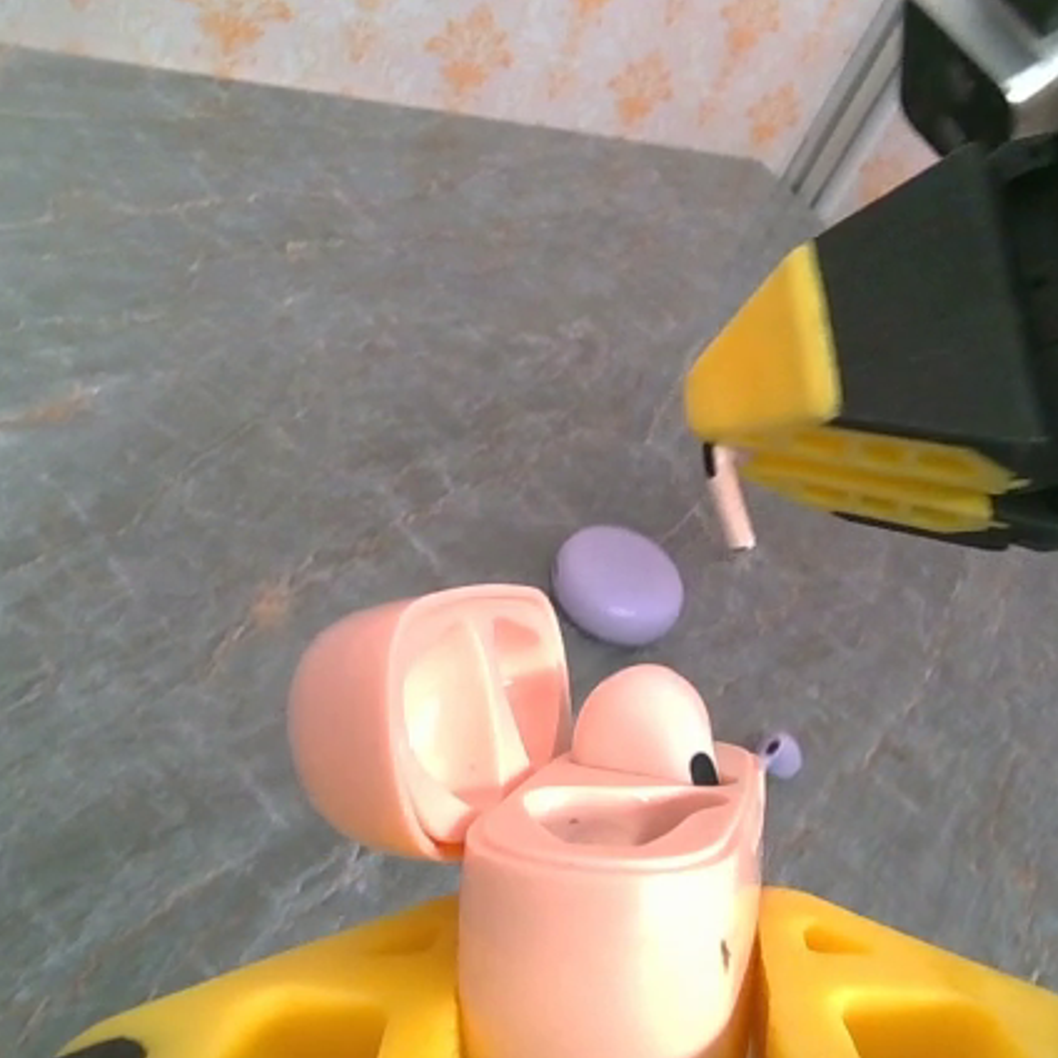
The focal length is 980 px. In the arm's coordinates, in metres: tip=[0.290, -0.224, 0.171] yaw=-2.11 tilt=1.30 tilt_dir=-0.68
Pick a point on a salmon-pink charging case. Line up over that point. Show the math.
Salmon-pink charging case: pixel (615, 979)
Spot straight below the gripper: (619, 941)
Offset right in the picture ≈ -0.011 m
Offset up in the picture ≈ -0.015 m
Picture right, in the arm's axes = (cos(yaw), sin(yaw)) = (cos(-2.11), sin(-2.11)) = (-0.513, -0.858)
Picture up, in the arm's axes = (-sin(yaw), cos(yaw)) = (0.858, -0.513)
Move = offset right × picture right + offset up × picture up = -0.011 × (-0.513, -0.858) + (-0.015) × (0.858, -0.513) = (-0.007, 0.017) m
Target = tip + move = (0.290, -0.224) + (-0.007, 0.017) = (0.283, -0.207) m
Length of the move = √((-0.007)² + 0.017²) = 0.018 m
Lined up before moving (within 0.02 m)? 0.018 < 0.02, so yes
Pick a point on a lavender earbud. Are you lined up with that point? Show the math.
Lavender earbud: pixel (782, 759)
Spot straight below the gripper: (619, 941)
Offset right in the picture ≈ 0.131 m
Offset up in the picture ≈ 0.160 m
Picture right, in the arm's axes = (cos(yaw), sin(yaw)) = (cos(-2.11), sin(-2.11)) = (-0.513, -0.858)
Picture up, in the arm's axes = (-sin(yaw), cos(yaw)) = (0.858, -0.513)
Move = offset right × picture right + offset up × picture up = 0.131 × (-0.513, -0.858) + 0.160 × (0.858, -0.513) = (0.070, -0.194) m
Target = tip + move = (0.290, -0.224) + (0.070, -0.194) = (0.360, -0.418) m
Length of the move = √(0.070² + (-0.194)²) = 0.206 m
Lined up (within 0.02 m)? 0.206 ≥ 0.02, so no
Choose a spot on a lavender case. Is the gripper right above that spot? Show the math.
Lavender case: pixel (620, 585)
Spot straight below the gripper: (619, 941)
Offset right in the picture ≈ 0.065 m
Offset up in the picture ≈ 0.208 m
Picture right, in the arm's axes = (cos(yaw), sin(yaw)) = (cos(-2.11), sin(-2.11)) = (-0.513, -0.858)
Picture up, in the arm's axes = (-sin(yaw), cos(yaw)) = (0.858, -0.513)
Move = offset right × picture right + offset up × picture up = 0.065 × (-0.513, -0.858) + 0.208 × (0.858, -0.513) = (0.145, -0.162) m
Target = tip + move = (0.290, -0.224) + (0.145, -0.162) = (0.435, -0.386) m
Length of the move = √(0.145² + (-0.162)²) = 0.217 m
Lined up (within 0.02 m)? 0.217 ≥ 0.02, so no
